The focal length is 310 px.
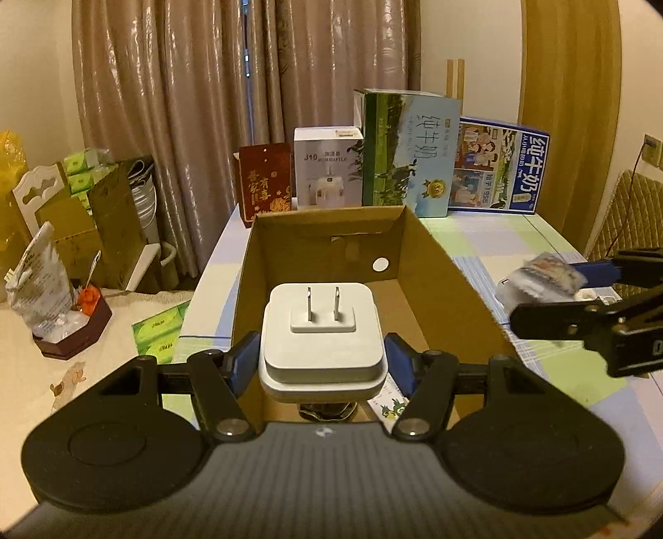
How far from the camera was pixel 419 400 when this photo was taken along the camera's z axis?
0.234ft

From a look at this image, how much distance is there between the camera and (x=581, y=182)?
756mm

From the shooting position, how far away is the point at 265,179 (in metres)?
0.60

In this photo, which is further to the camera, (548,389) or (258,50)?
(258,50)

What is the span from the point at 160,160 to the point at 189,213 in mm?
345

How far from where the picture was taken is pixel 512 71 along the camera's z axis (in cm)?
61.7

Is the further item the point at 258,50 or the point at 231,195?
the point at 231,195

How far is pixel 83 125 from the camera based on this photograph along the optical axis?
122.2 cm

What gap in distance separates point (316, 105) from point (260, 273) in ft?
4.03

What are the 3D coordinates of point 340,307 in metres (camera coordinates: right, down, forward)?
(0.008, 0.021, 0.145)

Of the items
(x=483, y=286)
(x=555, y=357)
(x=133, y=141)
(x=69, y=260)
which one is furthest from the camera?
(x=133, y=141)

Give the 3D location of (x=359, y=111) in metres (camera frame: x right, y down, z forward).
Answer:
(0.072, -0.302, 0.562)

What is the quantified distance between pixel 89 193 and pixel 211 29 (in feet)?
3.12

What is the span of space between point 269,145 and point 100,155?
993 millimetres

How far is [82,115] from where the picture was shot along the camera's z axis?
1188mm

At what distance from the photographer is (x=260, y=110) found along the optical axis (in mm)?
1314

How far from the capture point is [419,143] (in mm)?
570

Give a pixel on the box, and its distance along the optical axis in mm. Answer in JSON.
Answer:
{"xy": [435, 265], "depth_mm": 344}

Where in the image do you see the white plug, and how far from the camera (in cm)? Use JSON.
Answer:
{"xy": [321, 338], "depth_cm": 13.3}
